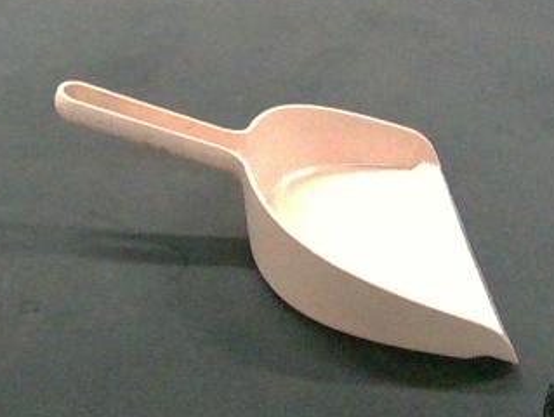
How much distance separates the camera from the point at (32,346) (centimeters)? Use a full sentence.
The z-distance from the camera to the point at (32,346) is 37.5 centimetres.
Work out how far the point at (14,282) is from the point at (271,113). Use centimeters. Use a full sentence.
The distance from the point at (14,282) to the point at (271,113) is 20.9 centimetres.
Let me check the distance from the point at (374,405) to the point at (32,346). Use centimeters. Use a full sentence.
In the real scene, the point at (374,405) and the point at (32,346) are separated by 18.6 centimetres, point to point.
